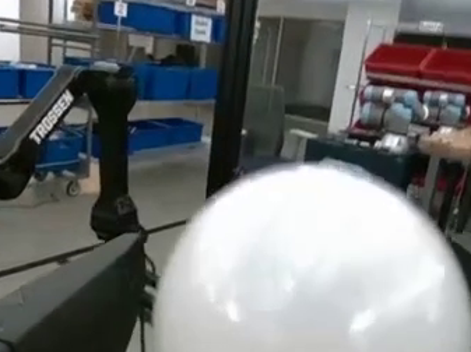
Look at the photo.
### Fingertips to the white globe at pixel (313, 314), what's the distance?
Around 3.5 cm to the white globe at pixel (313, 314).

